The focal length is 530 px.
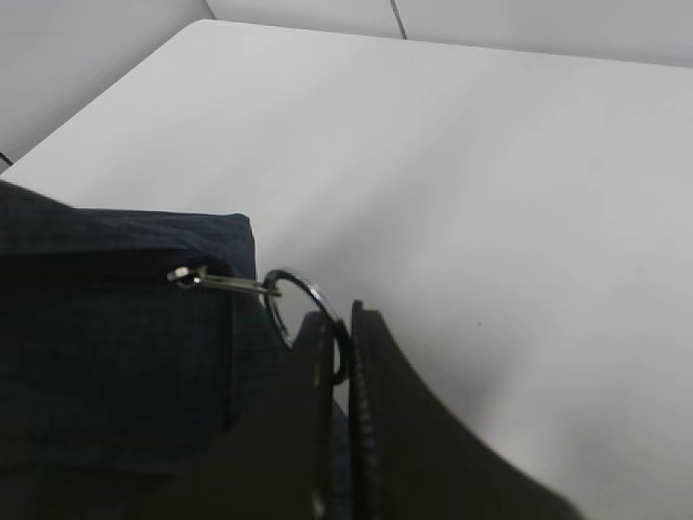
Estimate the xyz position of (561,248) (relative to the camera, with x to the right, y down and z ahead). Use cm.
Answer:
(13.2, 0.5, 33.1)

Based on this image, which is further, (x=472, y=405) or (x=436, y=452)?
(x=472, y=405)

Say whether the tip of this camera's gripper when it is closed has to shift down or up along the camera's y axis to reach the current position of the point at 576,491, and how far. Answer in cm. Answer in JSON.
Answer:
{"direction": "down", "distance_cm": 9.1}

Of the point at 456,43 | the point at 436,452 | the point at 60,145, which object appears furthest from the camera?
the point at 60,145

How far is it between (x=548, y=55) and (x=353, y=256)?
24.1cm

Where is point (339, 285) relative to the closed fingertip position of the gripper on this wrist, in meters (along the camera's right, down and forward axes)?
(-0.006, 0.007, 0.255)

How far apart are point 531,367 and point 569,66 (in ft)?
0.861

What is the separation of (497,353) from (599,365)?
0.171 ft

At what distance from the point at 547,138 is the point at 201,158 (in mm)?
342

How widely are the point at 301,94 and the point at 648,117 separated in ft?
1.076

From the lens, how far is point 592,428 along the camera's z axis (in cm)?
26.3

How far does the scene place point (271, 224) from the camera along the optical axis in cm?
44.6

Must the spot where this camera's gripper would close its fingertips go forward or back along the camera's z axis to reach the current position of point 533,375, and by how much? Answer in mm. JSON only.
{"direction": "forward", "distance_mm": 168}

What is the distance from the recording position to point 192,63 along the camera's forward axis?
728mm

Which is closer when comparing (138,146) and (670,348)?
(670,348)

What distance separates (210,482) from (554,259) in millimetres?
302

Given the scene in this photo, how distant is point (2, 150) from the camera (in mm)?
761

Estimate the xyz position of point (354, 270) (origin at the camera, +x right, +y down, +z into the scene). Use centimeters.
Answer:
(0.4, 2.1, 38.0)

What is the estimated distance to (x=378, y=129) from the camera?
0.475 metres

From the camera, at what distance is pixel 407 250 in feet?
1.226

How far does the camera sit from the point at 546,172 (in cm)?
37.2

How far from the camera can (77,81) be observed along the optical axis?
2.570ft

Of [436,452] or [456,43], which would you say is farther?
[456,43]

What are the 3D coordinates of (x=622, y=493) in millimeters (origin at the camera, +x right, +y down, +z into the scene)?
(124, 115, 242)

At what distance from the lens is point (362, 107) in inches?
19.91

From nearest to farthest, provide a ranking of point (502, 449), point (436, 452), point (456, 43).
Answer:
point (436, 452), point (502, 449), point (456, 43)

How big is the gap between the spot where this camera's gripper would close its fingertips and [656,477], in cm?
20.2
